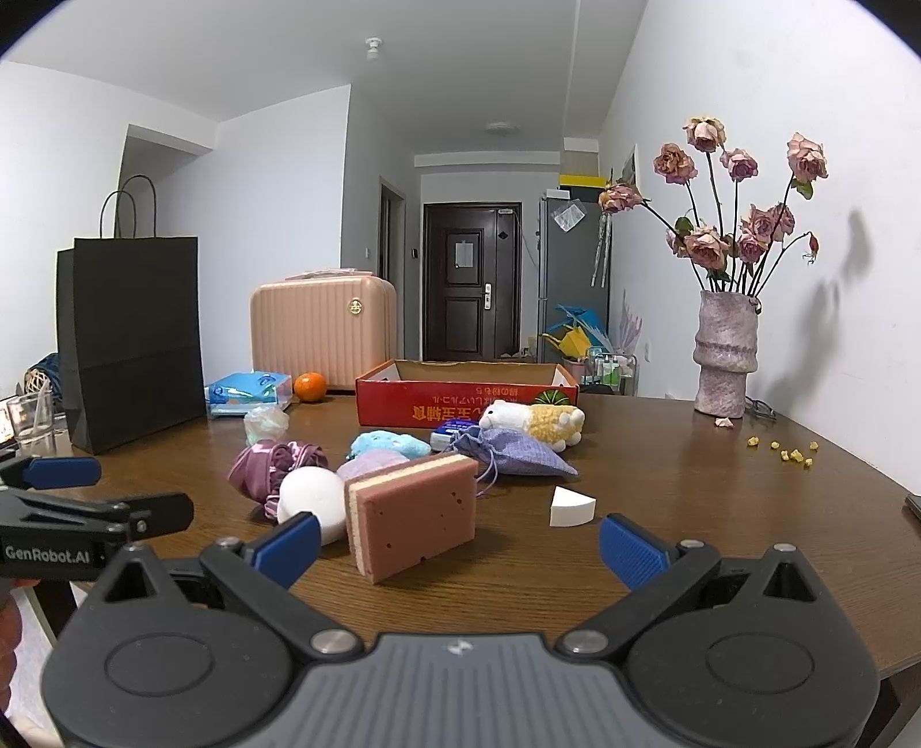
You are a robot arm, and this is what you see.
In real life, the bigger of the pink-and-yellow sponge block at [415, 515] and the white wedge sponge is the pink-and-yellow sponge block.
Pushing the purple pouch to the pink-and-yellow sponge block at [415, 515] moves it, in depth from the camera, closer
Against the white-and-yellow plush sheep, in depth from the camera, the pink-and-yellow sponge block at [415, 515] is closer.
